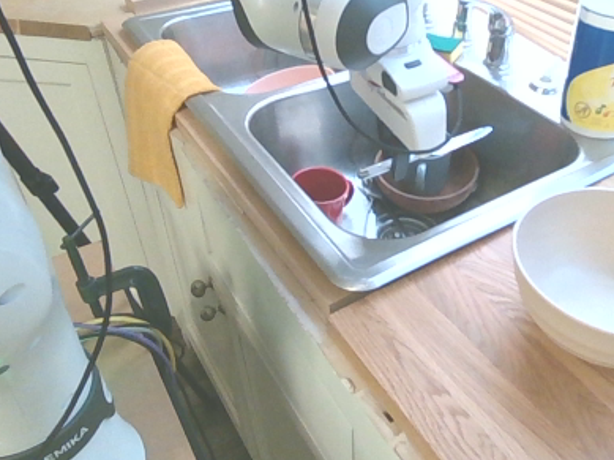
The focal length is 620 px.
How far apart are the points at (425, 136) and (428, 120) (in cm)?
2.0
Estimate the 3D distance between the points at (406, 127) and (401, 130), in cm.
1.8
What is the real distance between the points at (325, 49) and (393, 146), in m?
0.237
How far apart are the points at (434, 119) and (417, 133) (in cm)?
2.6
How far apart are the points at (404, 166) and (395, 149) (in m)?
0.039
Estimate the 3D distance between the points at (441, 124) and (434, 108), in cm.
2.2
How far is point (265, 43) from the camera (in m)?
0.674
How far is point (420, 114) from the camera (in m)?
0.707
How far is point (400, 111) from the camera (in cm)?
75.3
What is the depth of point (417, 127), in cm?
71.1
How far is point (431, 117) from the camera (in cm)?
71.4
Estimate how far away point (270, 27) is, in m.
0.648
